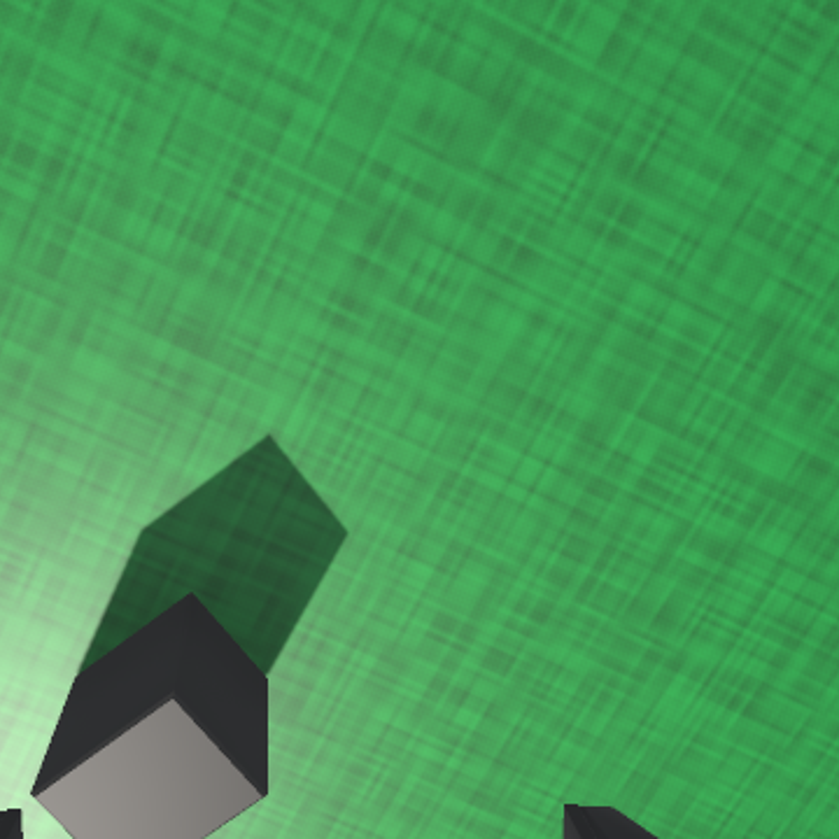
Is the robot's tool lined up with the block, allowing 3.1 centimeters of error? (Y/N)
N

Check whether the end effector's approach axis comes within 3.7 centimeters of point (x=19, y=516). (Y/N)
N

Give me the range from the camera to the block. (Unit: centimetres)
approximately 25.0 centimeters

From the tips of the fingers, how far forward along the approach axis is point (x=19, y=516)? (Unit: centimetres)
approximately 19.3 centimeters

